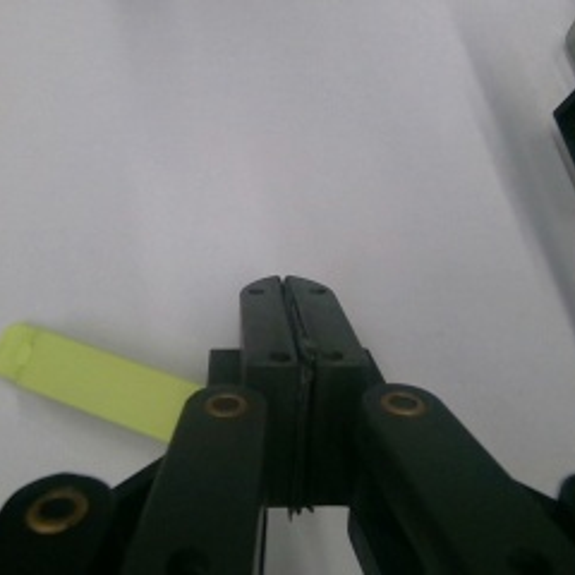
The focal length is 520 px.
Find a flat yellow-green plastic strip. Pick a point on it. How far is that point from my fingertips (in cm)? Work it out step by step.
Where the fingertips would meet: at (277, 317), depth ~ 11.2 cm
Flat yellow-green plastic strip: at (92, 382), depth ~ 11.1 cm
Ahead = object depth - fingertip depth = 11.1 - 11.2 = -0.1 cm
Right of the fingertips ~ -4.0 cm
Down from the fingertips ~ 1.4 cm
Distance = sqrt(ahead**2 + right**2 + down**2) = sqrt((-0.1)**2 + (-4.0)**2 + 1.4**2) = 4.2 cm
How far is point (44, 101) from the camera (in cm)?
14.6
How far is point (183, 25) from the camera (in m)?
0.148
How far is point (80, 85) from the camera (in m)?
0.146
